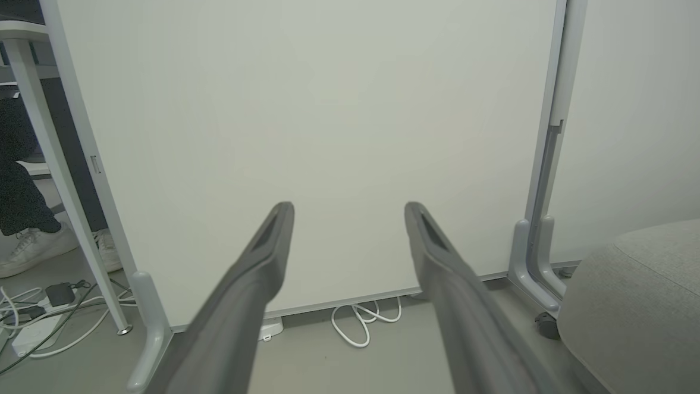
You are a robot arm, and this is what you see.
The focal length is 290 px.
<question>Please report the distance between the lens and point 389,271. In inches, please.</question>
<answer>30.1</answer>
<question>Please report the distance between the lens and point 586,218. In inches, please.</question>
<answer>31.8</answer>
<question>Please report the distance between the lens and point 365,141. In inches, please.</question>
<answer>24.9</answer>
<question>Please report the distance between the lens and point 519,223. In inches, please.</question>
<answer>30.4</answer>
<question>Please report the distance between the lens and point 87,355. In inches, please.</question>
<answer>29.8</answer>
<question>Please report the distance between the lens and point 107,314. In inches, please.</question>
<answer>35.7</answer>
